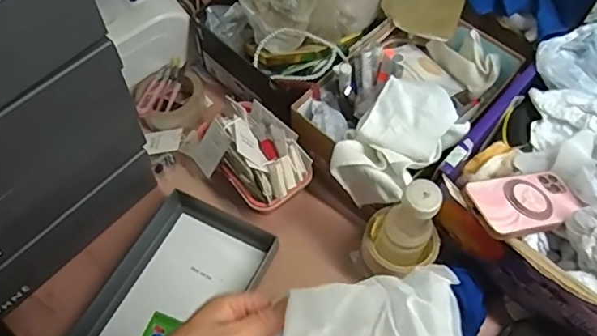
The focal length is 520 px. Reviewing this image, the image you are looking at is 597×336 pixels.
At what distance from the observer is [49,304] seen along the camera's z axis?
0.668 metres

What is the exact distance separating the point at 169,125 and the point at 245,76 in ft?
0.440

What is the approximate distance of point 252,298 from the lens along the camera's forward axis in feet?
1.364

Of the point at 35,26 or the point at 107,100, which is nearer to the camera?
the point at 35,26

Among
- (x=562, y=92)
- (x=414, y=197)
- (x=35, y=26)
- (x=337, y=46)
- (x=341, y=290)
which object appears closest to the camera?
(x=341, y=290)

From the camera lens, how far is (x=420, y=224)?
1.923 feet

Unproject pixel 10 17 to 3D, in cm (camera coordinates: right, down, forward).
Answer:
(-23.4, -12.2, 41.8)

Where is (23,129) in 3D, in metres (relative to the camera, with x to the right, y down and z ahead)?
(-0.263, -0.036, 0.492)

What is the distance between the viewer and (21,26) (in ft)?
1.411

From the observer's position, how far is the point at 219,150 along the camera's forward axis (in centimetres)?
69.0

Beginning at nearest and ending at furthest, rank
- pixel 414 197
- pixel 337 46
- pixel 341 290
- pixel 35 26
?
pixel 341 290
pixel 35 26
pixel 414 197
pixel 337 46

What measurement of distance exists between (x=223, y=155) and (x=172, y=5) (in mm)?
252

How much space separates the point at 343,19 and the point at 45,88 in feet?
1.334

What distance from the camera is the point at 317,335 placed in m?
0.364

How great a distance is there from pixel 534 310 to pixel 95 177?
1.828 feet

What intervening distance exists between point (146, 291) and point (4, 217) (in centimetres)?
19.7

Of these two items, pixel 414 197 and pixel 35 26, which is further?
pixel 414 197

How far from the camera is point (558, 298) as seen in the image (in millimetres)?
579

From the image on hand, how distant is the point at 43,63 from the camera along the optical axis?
0.468 metres

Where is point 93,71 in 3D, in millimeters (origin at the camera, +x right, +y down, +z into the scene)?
(-205, -96, 515)

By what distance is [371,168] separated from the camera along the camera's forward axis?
630 millimetres

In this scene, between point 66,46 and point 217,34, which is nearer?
point 66,46

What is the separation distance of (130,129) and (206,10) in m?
0.253
